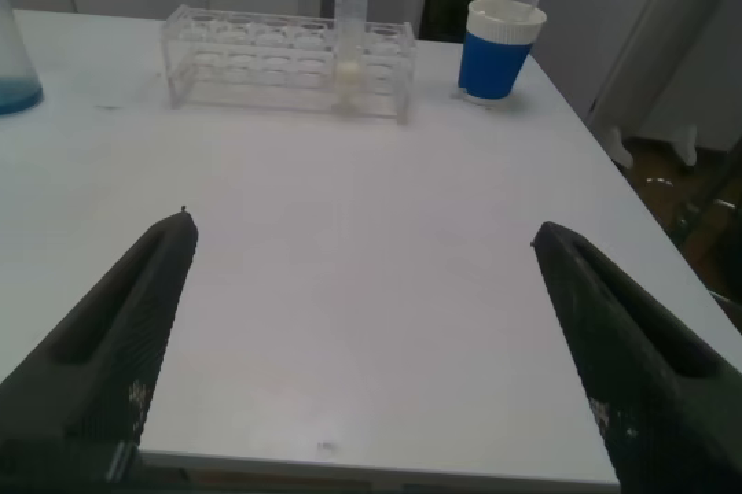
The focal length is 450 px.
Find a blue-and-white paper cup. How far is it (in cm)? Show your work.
Location: (503, 28)
Endpoints: (463, 47), (526, 56)
Apparent size = sqrt((526 - 463)**2 + (56 - 47)**2) = 64 px
Actual size ~ 6.3 cm
Depth = focal length * actual size / apparent size = 450 * 6.3 / 64 = 44.3 cm
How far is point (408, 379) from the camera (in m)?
0.25
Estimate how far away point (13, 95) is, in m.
0.41
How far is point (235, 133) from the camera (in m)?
0.42
